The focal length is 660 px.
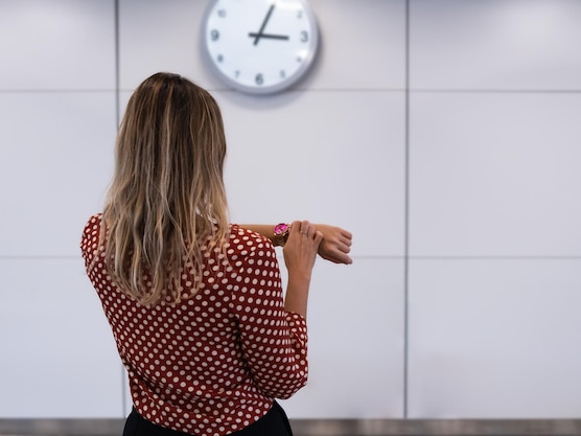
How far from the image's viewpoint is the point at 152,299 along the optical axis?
3.34ft

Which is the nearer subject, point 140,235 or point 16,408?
point 140,235

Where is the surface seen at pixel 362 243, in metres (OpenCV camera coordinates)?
(0.31, 0.11, 2.89)

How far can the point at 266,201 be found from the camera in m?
2.88

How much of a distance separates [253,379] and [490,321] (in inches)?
79.6

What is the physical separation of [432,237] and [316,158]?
62 cm

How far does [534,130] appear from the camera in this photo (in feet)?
9.42

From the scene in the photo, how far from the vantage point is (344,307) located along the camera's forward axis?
2.92 m

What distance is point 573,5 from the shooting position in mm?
2848

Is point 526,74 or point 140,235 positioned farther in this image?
point 526,74

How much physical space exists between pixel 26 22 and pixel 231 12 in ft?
2.92

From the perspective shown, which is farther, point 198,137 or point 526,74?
point 526,74

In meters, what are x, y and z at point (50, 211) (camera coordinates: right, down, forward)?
(-1.05, -0.03, 2.90)

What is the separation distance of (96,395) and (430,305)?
1.54 m

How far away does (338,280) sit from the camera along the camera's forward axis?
2.91 m

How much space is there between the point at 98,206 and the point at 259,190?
708 mm

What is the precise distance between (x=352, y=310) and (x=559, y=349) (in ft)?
3.07

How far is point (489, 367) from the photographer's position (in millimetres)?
2939

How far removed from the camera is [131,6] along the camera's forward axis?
285 cm

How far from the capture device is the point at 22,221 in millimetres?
2908

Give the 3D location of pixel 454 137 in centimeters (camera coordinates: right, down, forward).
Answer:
(71, -35, 287)
